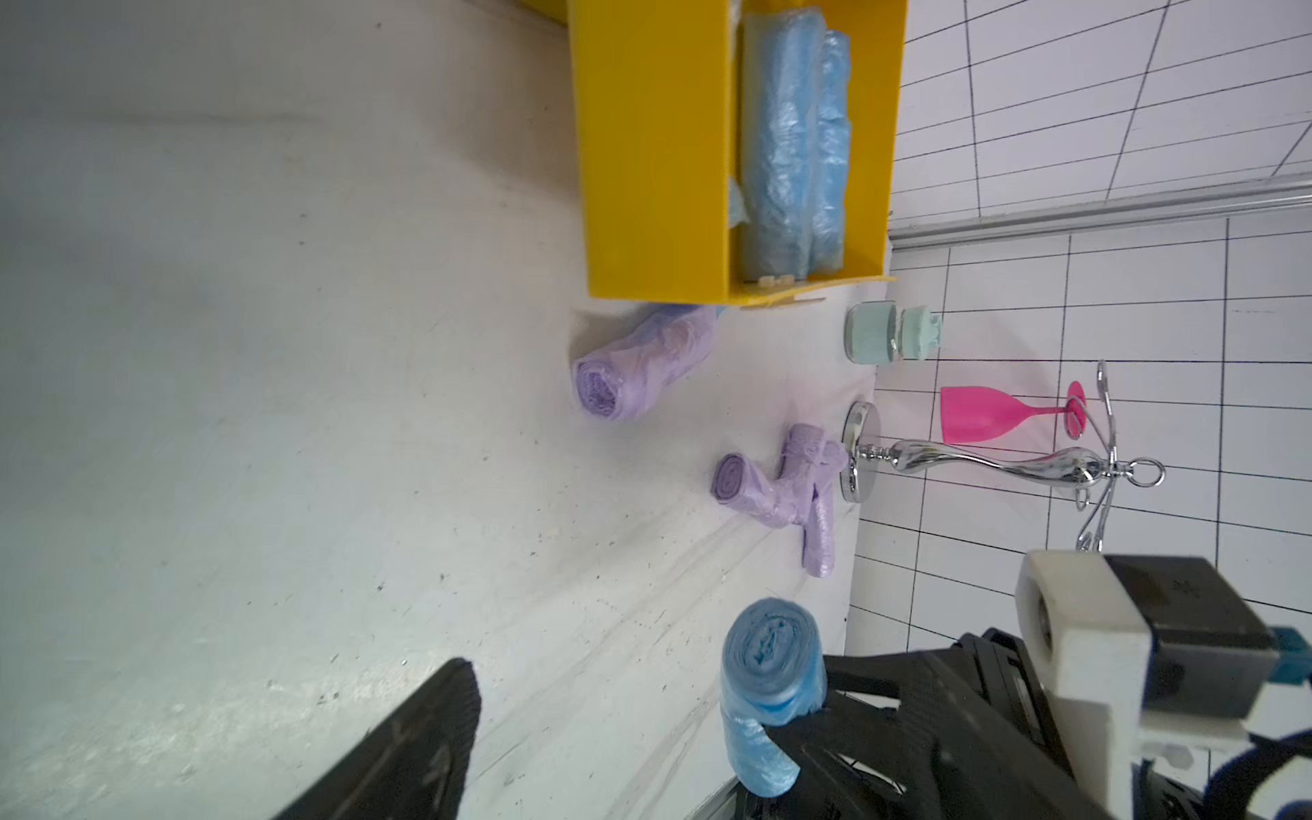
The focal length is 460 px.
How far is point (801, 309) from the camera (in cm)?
50.8
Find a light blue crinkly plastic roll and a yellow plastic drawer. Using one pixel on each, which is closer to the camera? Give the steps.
Light blue crinkly plastic roll: pixel (772, 664), depth ≈ 16.9 cm
Yellow plastic drawer: pixel (653, 70), depth ≈ 12.8 cm
Comparison: 12.8 < 16.9
Answer: yellow plastic drawer
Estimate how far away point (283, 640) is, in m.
0.157
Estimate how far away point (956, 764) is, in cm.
7.5
